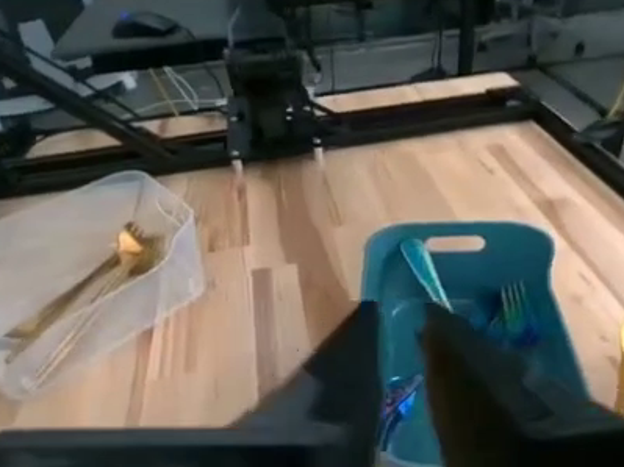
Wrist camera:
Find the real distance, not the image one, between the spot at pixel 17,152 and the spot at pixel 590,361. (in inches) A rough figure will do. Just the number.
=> 30
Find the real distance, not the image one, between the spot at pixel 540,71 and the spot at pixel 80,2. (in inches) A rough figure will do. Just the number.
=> 97
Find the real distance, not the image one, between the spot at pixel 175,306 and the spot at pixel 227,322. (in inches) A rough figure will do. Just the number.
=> 2
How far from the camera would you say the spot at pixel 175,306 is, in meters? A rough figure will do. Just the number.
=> 0.47
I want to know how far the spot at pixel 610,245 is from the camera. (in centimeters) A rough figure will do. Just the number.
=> 47
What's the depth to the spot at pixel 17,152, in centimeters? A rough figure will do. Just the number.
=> 74
